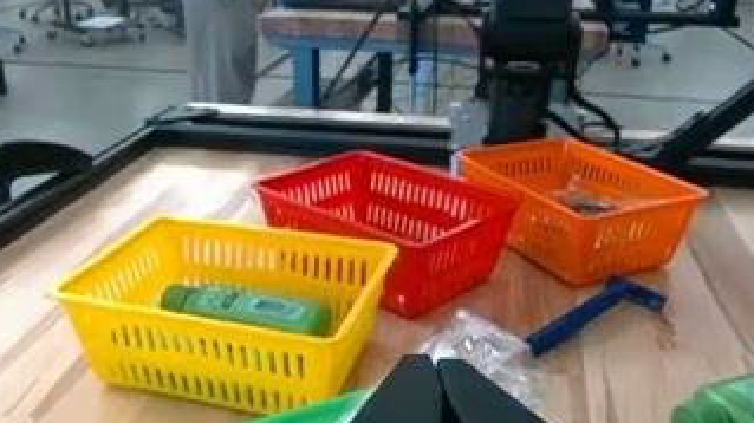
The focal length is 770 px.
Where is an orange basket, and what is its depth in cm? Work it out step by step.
Location: (622, 242)
Edge pixels: (461, 167), (674, 252)
Span in the image = √((674 - 461)² + (252 - 167)²) = 229 px
True span ≈ 16.3 cm
Distance from the camera = focal length × true span / span in the image = 770 × 16.3 / 229 = 54.8 cm
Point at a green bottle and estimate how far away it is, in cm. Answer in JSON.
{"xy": [748, 412], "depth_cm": 35.2}
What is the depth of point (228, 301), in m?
0.432
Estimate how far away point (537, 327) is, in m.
0.468
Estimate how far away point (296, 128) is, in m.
0.815
